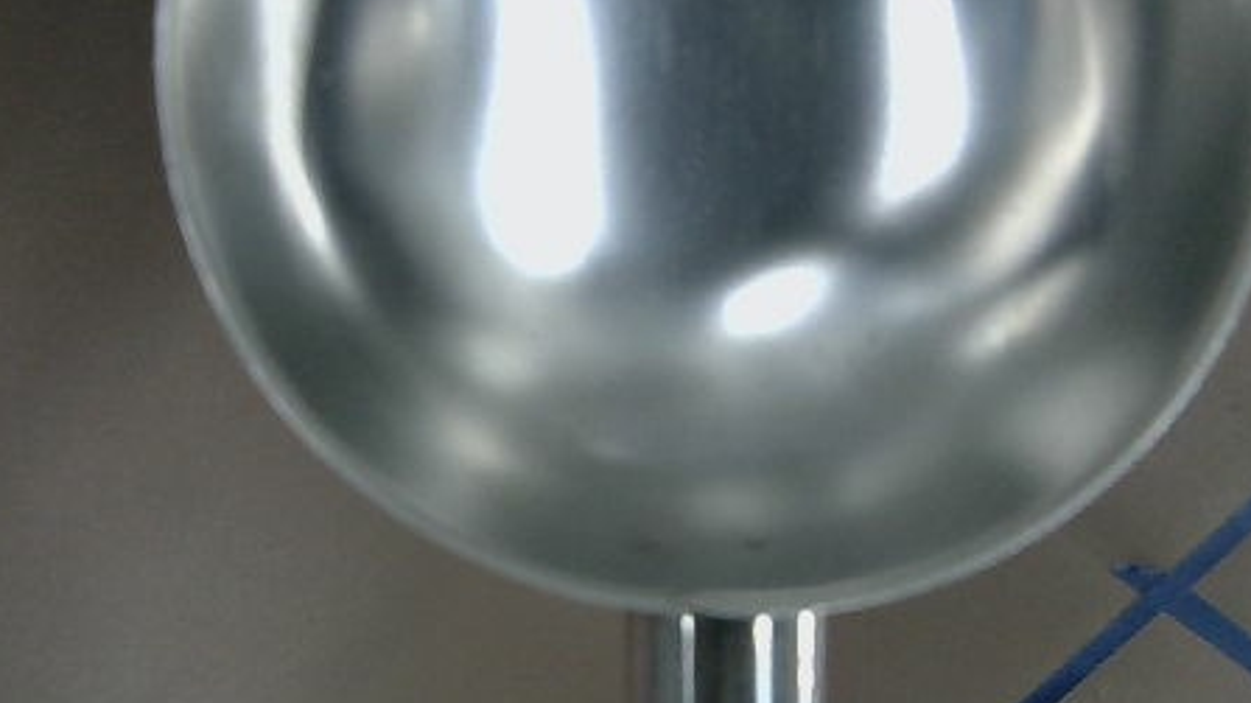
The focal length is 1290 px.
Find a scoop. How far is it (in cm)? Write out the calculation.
Location: (726, 130)
Endpoints: (256, 375), (1202, 375)
Size in the image = 1202 - 256 = 946 px
Real size ≈ 9.1 cm
Depth = focal length · real size / size in the image = 1290 · 9.1 / 946 = 12.4 cm
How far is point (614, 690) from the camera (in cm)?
37.1
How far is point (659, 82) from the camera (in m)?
0.12
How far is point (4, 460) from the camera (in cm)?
31.2
